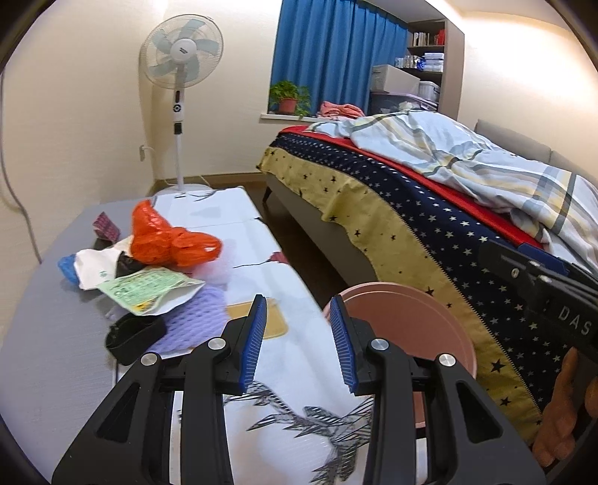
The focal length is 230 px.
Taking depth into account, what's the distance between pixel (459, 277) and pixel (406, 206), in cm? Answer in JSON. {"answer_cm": 16.3}
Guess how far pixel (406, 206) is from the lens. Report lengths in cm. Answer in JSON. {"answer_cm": 38.8}
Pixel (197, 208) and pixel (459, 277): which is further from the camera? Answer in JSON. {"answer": "pixel (197, 208)"}
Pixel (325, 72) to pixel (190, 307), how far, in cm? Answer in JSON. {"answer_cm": 244.0}
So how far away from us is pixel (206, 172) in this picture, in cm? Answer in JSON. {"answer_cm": 142.3}
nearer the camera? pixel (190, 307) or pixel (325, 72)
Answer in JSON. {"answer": "pixel (190, 307)"}
